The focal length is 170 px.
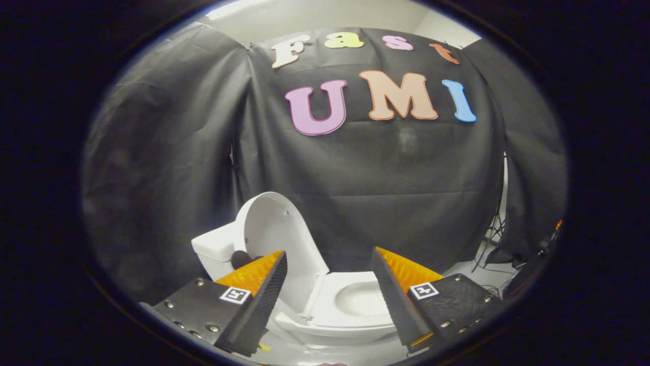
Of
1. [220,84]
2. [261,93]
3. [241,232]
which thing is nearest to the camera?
[241,232]

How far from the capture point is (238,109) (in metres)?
0.745

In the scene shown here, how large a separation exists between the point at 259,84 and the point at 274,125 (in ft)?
1.276

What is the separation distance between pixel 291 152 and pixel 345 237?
561mm

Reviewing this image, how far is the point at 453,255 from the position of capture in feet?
2.234

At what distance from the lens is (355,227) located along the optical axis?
0.781 metres

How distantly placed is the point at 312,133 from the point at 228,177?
511mm

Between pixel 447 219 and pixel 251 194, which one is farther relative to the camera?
pixel 251 194

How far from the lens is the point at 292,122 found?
31.00 inches

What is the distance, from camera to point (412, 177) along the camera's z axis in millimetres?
697

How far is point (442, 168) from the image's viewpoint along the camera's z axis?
2.152ft

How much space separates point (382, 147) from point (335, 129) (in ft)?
0.791

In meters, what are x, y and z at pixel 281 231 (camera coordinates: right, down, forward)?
(-0.152, 0.150, 0.497)

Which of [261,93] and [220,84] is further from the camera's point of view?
[261,93]

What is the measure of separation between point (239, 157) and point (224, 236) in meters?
0.637

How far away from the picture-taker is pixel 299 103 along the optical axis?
75.6 centimetres

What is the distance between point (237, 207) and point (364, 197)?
673 millimetres

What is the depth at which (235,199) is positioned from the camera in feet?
2.649

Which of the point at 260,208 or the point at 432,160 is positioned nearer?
the point at 260,208

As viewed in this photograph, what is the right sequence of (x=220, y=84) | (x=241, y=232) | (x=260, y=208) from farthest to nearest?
1. (x=220, y=84)
2. (x=260, y=208)
3. (x=241, y=232)

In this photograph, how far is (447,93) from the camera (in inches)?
22.37

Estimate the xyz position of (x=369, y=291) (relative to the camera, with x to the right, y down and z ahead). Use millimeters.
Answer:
(141, 401, 462)

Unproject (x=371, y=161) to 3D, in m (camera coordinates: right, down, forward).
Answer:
(0.195, -0.147, 0.729)
